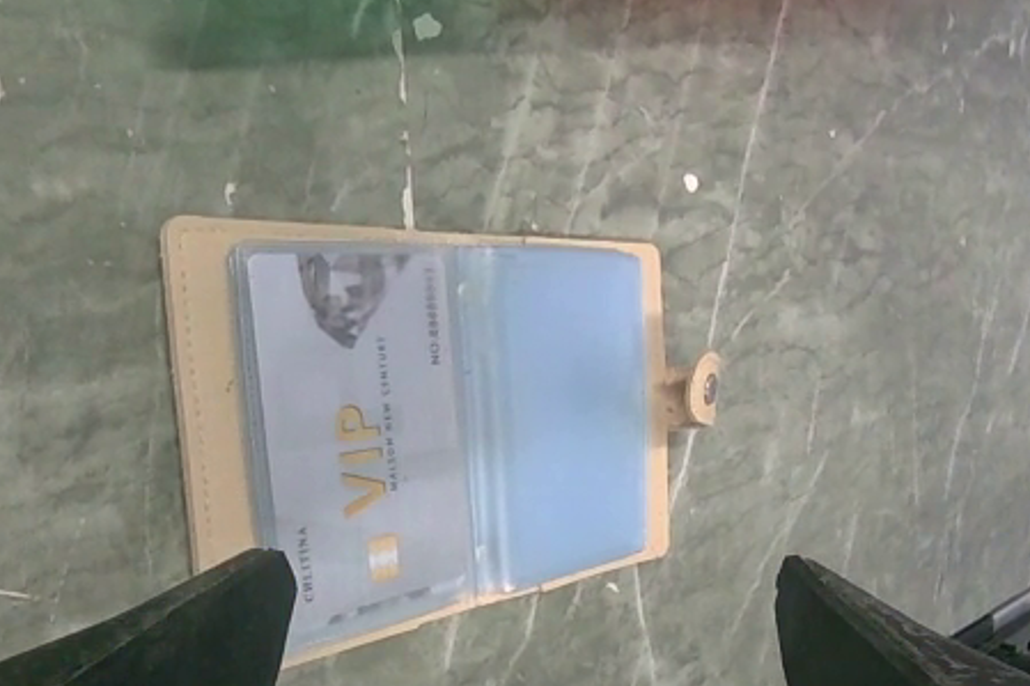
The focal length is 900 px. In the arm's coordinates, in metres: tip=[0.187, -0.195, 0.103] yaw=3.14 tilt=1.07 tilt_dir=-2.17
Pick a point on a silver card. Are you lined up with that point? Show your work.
Silver card: pixel (352, 460)
Spot straight below the gripper: (300, 526)
Gap right in the image ≈ 0.015 m
Gap up in the image ≈ 0.015 m
Image right, in the arm's axes = (cos(yaw), sin(yaw)) = (cos(3.14), sin(3.14)) = (-1.000, 0.002)
Image up, in the arm's axes = (-sin(yaw), cos(yaw)) = (-0.002, -1.000)
Move = gap right × image right + gap up × image up = 0.015 × (-1.000, 0.002) + 0.015 × (-0.002, -1.000) = (-0.015, -0.015) m
New position = tip + move = (0.187, -0.195) + (-0.015, -0.015) = (0.172, -0.210) m
Length of the move = √((-0.015)² + (-0.015)²) = 0.021 m
Lined up (within 0.02 m)? 0.021 ≥ 0.02, so no
